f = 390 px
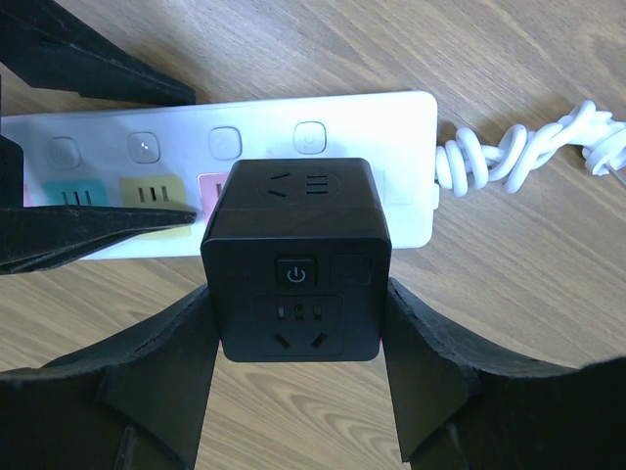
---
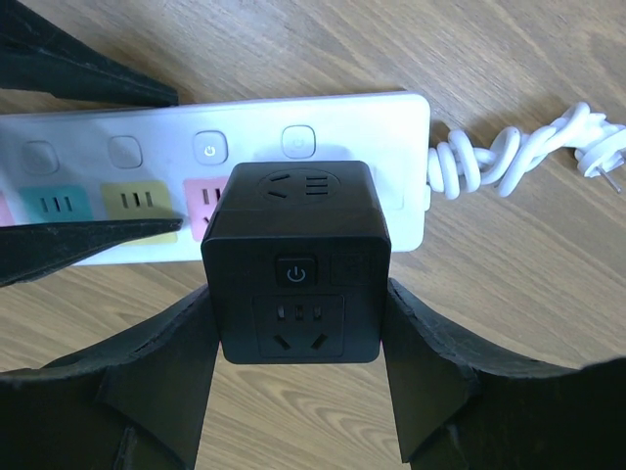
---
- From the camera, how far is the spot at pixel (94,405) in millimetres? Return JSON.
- {"answer_mm": 63}
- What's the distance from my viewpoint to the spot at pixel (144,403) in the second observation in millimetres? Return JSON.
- {"answer_mm": 81}
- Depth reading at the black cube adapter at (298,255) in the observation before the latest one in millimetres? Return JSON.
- {"answer_mm": 119}
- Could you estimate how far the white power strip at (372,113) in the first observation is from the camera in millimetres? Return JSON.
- {"answer_mm": 181}
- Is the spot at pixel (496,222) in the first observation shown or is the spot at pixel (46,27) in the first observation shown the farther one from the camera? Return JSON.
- {"answer": "spot at pixel (496,222) in the first observation shown"}
